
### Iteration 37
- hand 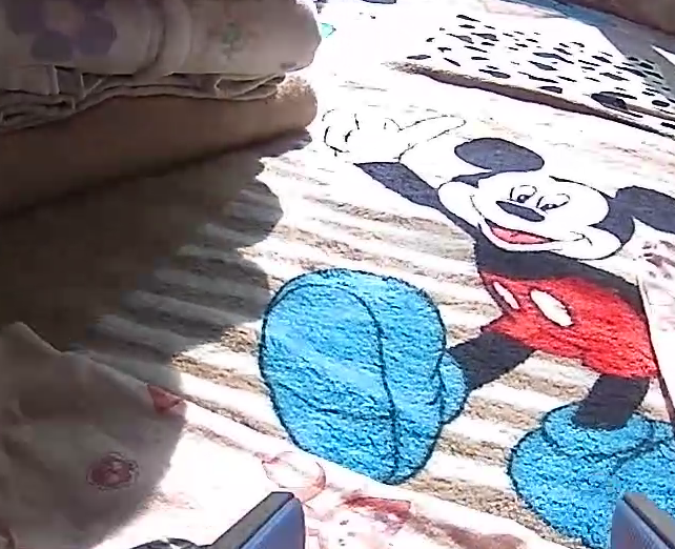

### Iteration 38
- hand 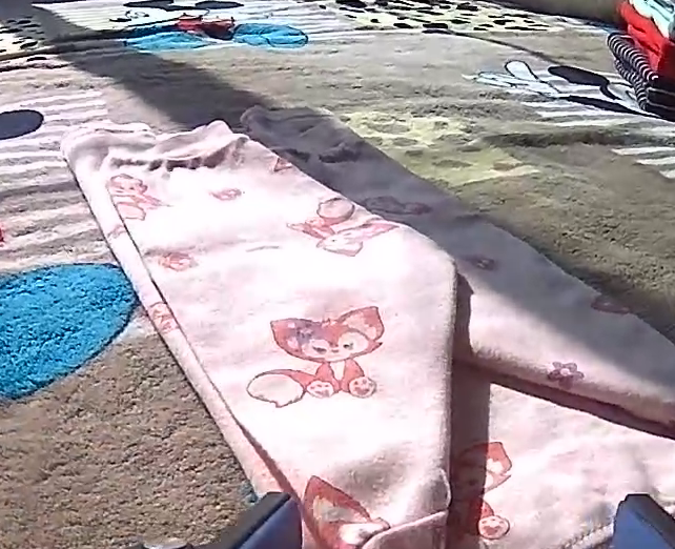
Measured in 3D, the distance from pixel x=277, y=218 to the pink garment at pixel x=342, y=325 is 10 cm.

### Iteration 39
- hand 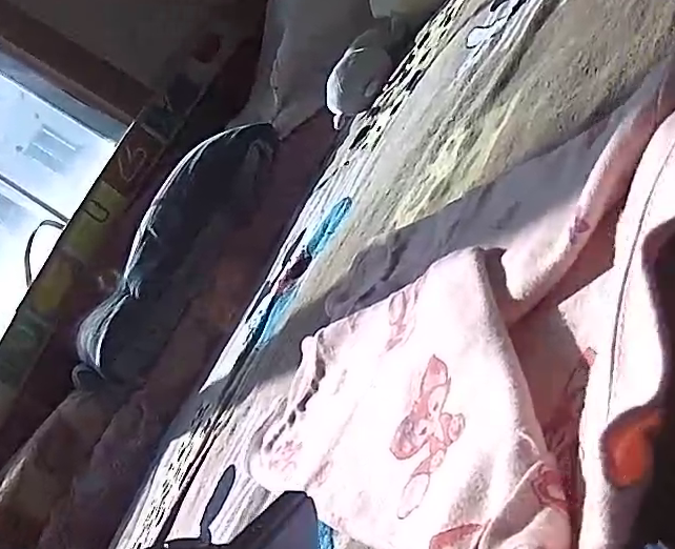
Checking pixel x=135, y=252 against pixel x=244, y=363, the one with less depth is pixel x=244, y=363.

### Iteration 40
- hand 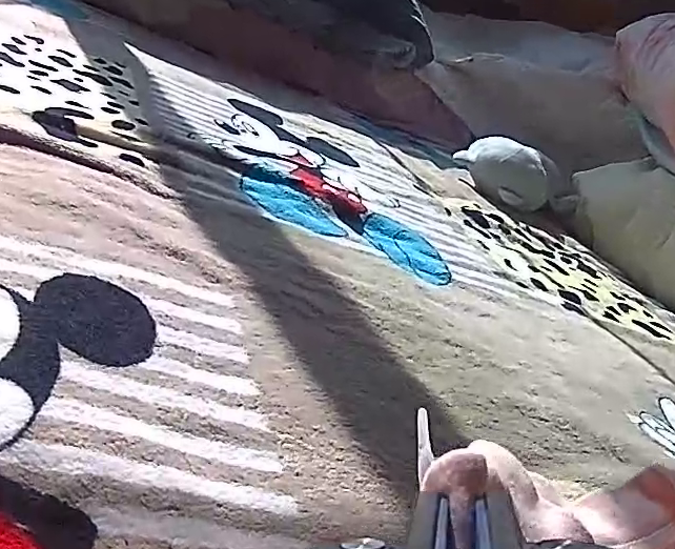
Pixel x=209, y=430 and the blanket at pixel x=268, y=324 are 11 cm apart.

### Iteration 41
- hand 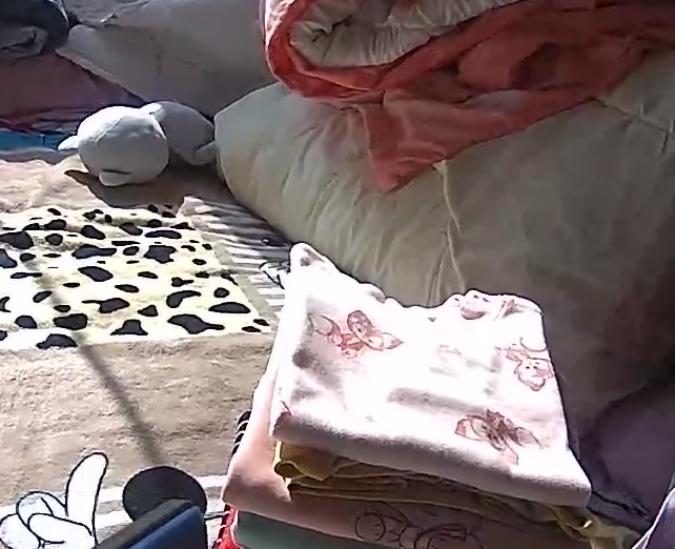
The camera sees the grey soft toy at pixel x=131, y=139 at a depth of 96 cm.
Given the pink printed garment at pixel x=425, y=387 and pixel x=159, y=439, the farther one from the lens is pixel x=159, y=439.
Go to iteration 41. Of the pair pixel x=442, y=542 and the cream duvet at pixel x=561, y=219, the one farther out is the cream duvet at pixel x=561, y=219.
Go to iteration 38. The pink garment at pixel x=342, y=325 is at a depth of 25 cm.
